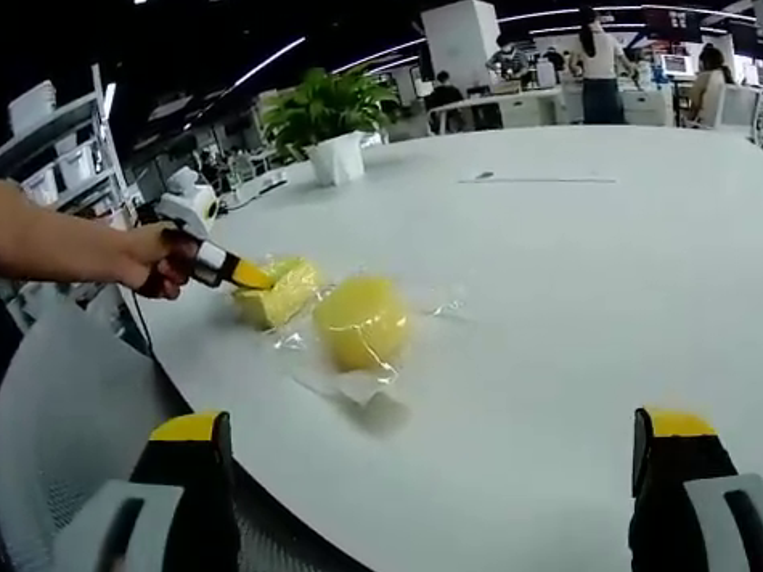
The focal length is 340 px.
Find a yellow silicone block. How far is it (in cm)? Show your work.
Pixel: (360, 320)
Edges: (327, 345), (402, 302)
Apparent size = sqrt((402 - 327)**2 + (345 - 302)**2) = 86 px
Physical size ~ 6.7 cm
Depth = focal length * physical size / apparent size = 340 * 6.7 / 86 = 26.5 cm
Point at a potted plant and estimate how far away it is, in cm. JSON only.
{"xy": [328, 108], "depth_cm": 78.0}
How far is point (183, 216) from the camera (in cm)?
32.0
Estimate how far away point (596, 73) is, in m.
2.092
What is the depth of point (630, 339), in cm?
21.4
